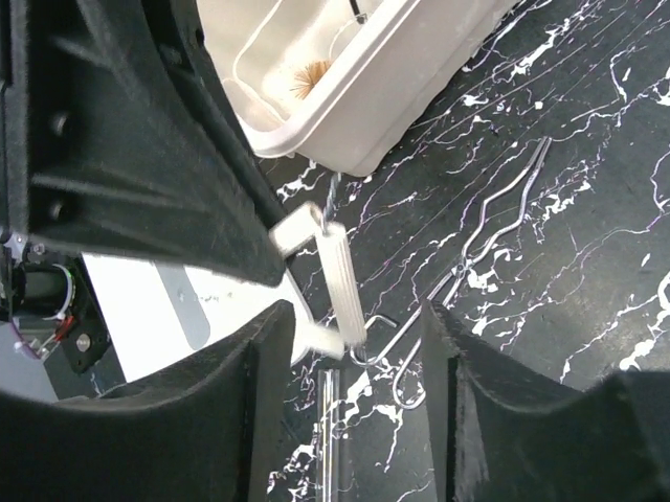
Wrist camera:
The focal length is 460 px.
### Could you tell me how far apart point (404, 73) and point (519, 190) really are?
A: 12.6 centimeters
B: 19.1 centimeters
A

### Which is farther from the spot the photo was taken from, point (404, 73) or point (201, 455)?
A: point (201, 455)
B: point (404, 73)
B

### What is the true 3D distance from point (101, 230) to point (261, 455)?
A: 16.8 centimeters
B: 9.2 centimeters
B

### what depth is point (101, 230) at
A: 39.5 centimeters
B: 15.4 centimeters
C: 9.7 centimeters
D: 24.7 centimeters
B

